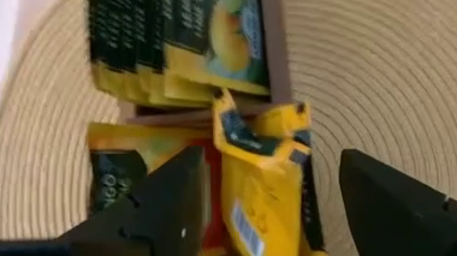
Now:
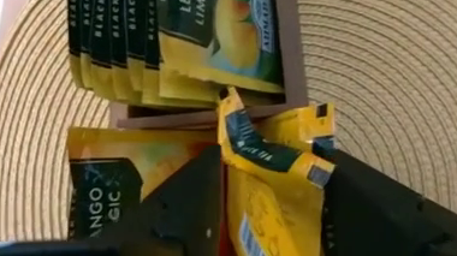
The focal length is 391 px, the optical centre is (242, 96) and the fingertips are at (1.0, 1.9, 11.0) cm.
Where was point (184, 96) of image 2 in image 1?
[185, 97]
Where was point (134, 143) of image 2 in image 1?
[141, 138]
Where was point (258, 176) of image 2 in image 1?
[249, 163]
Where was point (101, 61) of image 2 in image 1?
[115, 68]
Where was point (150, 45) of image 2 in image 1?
[157, 53]
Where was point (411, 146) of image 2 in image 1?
[383, 141]
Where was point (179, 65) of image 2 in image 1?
[181, 70]
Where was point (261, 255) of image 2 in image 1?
[252, 232]
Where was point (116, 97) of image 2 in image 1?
[127, 98]
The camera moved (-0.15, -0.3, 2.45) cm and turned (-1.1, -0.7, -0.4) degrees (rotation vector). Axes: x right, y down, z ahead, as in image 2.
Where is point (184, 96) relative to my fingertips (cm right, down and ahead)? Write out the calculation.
Same point in image 1: (185, 97)
Lens distortion: small
Without the rotation = (185, 97) rotated by (1.1, 0.7, 0.4) degrees = (190, 89)
Parallax in y = 89 − 96 = -7 px, too small to triangulate
Depth by eye ≈ 12.9 cm
Right of the camera = (x − centre x) × depth ÷ focal length = (184 − 242) × 12.9 ÷ 391 = -1.9 cm
Down from the camera = (y − centre y) × depth ÷ focal length = (96 − 96) × 12.9 ÷ 391 = 0.0 cm
From the fingertips = (right, down, depth) − fingertips = (-1.9, 0.0, 12.9) − (1.0, 1.9, 11.0) = (-2.9, -1.9, 1.9) cm
Between the fingers? no
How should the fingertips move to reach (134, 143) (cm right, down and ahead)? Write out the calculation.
Same point in image 1: (141, 138)
Lens distortion: small
Without the rotation = (141, 138) rotated by (1.1, 0.7, 0.4) degrees = (146, 130)
Parallax in y = 130 − 143 = -13 px
Pixels from centre = 130 − 96 = 34 px
Depth = (focal length × move down − pixels from centre × move ahead) ÷ parallax = (391 × (-0.3) − 34 × 2.45) ÷ (-13) = (-117.3 − 83.3) ÷ (-13) = -200.6 ÷ (-13) = 15.4 cm
Right of the camera = (x − centre x) × depth ÷ focal length = (134 − 242) × 15.4 ÷ 391 = -4.3 cm
Down from the camera = (y − centre y) × depth ÷ focal length = (143 − 96) × 15.4 ÷ 391 = 1.9 cm
From the fingertips = (right, down, depth) − fingertips = (-4.3, 1.9, 15.4) − (1.0, 1.9, 11.0) = (-5.3, 0.0, 4.4) cm
Between the fingers? no
